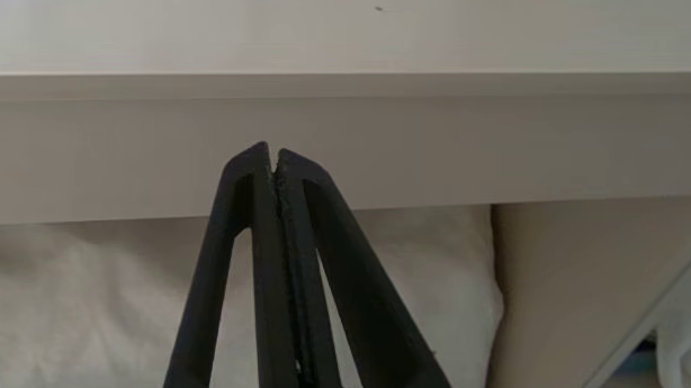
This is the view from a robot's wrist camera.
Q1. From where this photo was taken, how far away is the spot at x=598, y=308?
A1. 666 millimetres.

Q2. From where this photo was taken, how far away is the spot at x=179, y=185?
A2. 372 millimetres.

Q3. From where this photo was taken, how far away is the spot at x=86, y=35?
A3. 328 millimetres.

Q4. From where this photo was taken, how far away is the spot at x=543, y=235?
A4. 730 millimetres.

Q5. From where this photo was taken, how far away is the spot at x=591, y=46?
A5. 414 millimetres.

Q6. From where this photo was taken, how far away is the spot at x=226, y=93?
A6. 337 millimetres.

